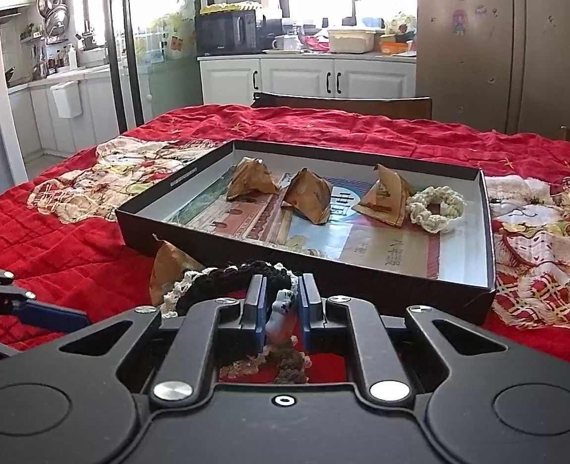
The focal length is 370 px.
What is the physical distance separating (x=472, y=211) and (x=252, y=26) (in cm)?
196.3

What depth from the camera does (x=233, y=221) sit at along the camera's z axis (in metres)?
0.367

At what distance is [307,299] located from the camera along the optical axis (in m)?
0.113

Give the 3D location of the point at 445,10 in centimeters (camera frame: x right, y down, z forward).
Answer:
(62.5, -83.2, 113.3)

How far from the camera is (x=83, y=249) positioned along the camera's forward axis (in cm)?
33.7

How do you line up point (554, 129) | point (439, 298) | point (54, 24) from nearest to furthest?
point (439, 298), point (554, 129), point (54, 24)

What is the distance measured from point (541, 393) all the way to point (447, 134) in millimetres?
610

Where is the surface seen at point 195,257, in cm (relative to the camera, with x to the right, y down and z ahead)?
(-7.3, 2.2, 29.8)

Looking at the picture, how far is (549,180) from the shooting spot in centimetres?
41.0

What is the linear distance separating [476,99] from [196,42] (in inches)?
68.97

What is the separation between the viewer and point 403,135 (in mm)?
602

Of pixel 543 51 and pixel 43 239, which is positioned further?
pixel 543 51

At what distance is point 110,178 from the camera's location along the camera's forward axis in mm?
489

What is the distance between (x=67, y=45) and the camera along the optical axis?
3.084 m

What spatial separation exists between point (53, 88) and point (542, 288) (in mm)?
3364

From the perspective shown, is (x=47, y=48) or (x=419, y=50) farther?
(x=47, y=48)

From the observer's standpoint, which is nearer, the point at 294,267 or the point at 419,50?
the point at 294,267

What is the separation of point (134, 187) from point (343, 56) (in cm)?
162.2

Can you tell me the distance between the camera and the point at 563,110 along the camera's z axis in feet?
3.563

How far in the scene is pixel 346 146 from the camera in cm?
55.5

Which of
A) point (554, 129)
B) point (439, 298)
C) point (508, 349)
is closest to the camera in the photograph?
point (508, 349)

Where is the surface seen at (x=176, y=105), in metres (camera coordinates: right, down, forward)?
(-0.694, -0.789, 2.174)

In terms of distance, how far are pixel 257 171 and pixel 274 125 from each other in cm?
30.7
